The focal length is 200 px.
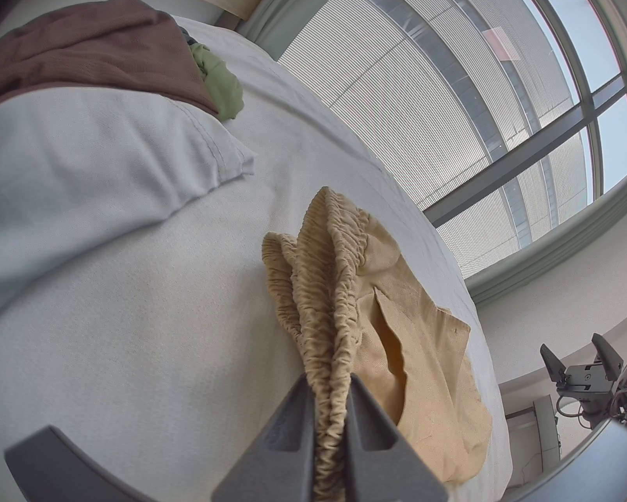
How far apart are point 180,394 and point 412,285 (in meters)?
0.231

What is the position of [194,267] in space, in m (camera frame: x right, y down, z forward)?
(-0.070, 0.009, 0.109)

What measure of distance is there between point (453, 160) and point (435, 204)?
1.070 ft

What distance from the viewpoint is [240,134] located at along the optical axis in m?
0.214

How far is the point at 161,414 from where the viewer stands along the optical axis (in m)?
0.059

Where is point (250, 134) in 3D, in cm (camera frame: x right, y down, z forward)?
(-7.9, -14.5, 22.9)

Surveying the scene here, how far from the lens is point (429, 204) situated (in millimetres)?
1285

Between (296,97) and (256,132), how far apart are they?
37.4 centimetres

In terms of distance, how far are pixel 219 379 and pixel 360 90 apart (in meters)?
1.262

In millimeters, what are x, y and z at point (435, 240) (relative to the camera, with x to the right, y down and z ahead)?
(608, -63, 910)

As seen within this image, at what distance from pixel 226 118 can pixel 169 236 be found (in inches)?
6.48

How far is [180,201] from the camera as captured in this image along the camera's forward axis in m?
0.113

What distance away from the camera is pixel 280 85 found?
46.9cm

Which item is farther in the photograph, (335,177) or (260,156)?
(335,177)

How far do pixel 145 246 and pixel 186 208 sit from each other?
0.130 feet

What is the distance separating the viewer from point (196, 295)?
102 mm

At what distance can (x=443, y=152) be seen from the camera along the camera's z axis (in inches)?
40.81

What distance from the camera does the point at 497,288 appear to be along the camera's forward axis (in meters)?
1.353

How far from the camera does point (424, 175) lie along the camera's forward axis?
3.791 ft

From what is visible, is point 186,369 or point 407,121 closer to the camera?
point 186,369

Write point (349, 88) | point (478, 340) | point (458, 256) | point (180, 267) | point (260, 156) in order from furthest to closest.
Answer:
point (458, 256)
point (349, 88)
point (478, 340)
point (260, 156)
point (180, 267)

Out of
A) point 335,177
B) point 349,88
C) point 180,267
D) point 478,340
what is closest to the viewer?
point 180,267

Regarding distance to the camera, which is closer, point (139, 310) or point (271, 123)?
point (139, 310)
